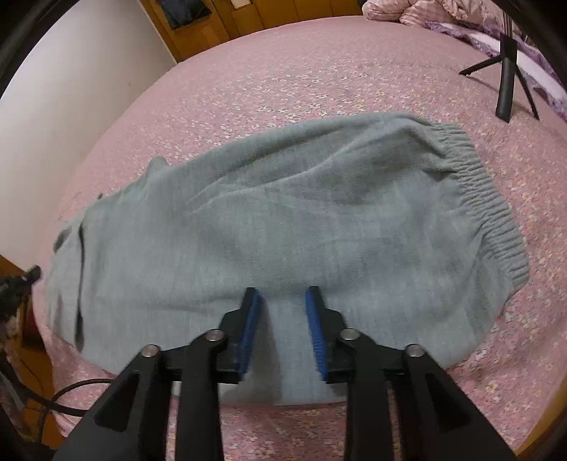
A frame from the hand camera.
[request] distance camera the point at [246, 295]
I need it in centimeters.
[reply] 10.9 cm or so.
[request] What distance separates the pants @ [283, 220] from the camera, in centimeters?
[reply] The camera is 13.2 cm from the pants @ [283, 220].
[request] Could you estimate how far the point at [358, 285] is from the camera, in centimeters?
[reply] The depth is 10.6 cm.
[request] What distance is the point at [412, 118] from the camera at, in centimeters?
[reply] Estimated at 10.5 cm.
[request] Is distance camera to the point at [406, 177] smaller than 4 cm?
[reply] No
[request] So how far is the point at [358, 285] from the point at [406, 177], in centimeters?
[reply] Roughly 6.9 cm in a straight line.
